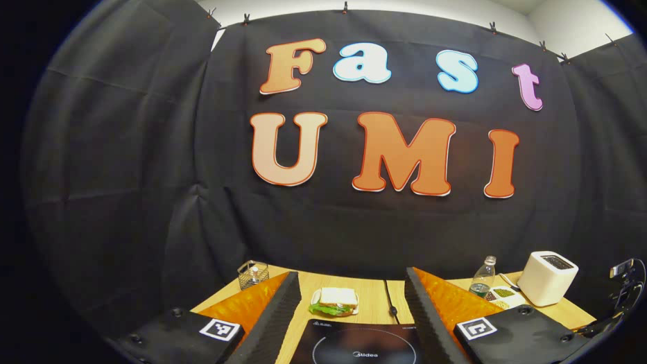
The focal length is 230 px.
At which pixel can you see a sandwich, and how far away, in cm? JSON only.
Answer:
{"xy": [335, 302], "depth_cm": 53.7}

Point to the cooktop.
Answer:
(361, 359)

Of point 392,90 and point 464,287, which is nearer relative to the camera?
point 464,287

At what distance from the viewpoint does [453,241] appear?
77.9 cm

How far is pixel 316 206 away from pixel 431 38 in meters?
1.04

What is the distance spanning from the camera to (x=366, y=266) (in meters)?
0.86

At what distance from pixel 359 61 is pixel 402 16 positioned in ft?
1.47

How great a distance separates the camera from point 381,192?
2.731 feet

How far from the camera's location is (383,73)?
806 mm

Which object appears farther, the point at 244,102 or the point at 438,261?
the point at 244,102

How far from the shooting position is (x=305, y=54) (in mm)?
872

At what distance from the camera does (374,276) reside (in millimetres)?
859

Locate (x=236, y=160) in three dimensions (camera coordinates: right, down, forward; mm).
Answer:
(-391, -109, 941)

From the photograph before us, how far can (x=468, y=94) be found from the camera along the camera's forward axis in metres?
0.74

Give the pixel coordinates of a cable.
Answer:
(392, 309)

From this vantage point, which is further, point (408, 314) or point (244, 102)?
point (244, 102)

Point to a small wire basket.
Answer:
(251, 274)

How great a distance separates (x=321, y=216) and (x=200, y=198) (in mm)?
564

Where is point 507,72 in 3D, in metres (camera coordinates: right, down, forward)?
(0.889, -0.608, 0.673)

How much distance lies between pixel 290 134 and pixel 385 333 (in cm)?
83.9

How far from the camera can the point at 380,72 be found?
0.81 metres
